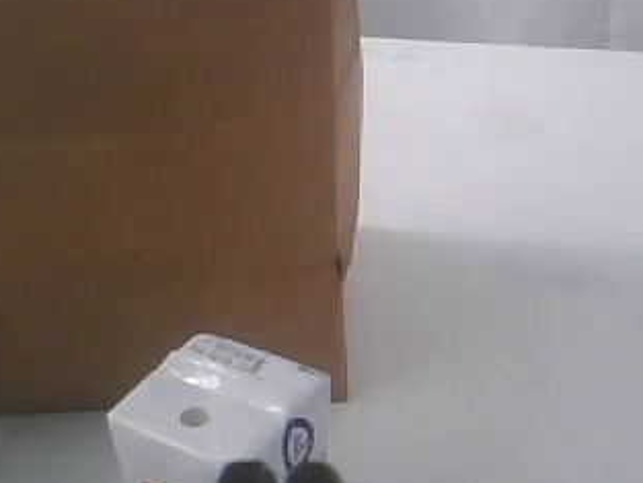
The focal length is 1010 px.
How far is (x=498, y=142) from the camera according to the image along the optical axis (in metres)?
0.599

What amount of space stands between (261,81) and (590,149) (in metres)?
0.315

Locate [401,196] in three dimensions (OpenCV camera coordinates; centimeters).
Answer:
(4.3, -2.4, 55.4)

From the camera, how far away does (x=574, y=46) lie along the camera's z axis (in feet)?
2.612

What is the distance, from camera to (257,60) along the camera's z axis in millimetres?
319

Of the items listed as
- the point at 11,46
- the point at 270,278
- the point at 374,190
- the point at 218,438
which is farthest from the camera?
the point at 374,190

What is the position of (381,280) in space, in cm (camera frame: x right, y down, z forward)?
(2.8, 1.9, 48.5)

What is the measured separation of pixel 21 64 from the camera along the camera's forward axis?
0.318 metres

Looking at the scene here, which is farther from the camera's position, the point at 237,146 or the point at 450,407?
the point at 450,407

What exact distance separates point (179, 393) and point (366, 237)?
0.254 metres

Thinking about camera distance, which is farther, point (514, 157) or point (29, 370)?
point (514, 157)

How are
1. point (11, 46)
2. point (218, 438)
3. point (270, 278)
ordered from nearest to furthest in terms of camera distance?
point (218, 438) → point (11, 46) → point (270, 278)

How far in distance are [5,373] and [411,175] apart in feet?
0.857

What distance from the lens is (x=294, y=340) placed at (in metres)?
0.399

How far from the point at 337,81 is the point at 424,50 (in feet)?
1.329

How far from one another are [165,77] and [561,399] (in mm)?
205

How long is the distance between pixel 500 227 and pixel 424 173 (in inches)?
2.70

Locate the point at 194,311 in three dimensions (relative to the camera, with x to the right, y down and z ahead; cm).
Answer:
(-4.9, 2.7, 38.8)

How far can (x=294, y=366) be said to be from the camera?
28.4 cm

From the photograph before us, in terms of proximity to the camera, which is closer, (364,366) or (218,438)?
(218,438)

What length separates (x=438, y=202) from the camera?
0.546 m

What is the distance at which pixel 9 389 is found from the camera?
0.408 m

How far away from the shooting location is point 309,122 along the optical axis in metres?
0.336
